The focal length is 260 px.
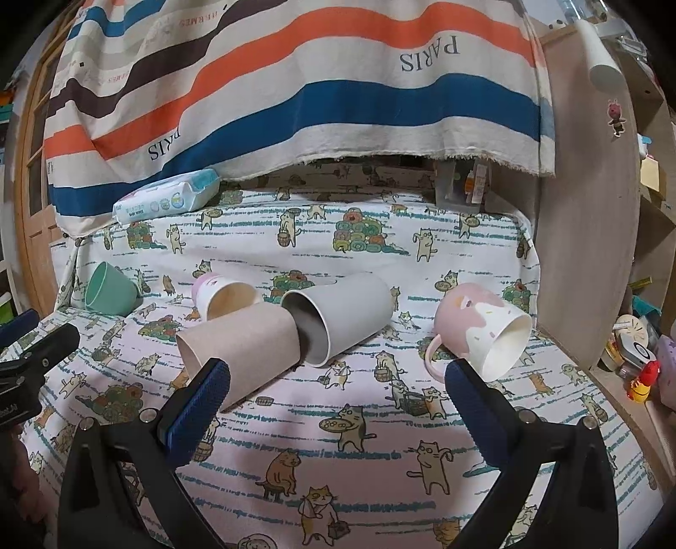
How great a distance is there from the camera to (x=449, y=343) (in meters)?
0.257

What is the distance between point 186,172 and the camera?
415mm

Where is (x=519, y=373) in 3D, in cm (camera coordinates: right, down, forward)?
(20.9, 10.2, 23.2)

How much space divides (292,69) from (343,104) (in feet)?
0.351

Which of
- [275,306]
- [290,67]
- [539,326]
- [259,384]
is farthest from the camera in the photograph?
[539,326]

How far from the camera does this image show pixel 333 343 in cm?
23.3

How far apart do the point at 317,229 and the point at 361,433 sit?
0.265 meters

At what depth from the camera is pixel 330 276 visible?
38.4cm

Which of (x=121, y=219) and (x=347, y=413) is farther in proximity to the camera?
(x=121, y=219)

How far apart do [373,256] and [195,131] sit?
393 mm

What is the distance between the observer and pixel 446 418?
193mm

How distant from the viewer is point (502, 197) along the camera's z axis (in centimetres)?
40.5

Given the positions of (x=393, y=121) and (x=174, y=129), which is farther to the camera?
(x=174, y=129)

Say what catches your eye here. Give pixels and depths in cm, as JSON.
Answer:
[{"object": "beige cup", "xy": [241, 342], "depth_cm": 20.0}, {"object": "pink mug", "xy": [482, 332], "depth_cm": 21.2}]

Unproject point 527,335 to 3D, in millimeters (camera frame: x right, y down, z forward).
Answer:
(208, 55, 225)

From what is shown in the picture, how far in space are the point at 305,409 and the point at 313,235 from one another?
23.2 cm

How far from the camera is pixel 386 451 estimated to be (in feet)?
0.538

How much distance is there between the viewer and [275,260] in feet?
1.216
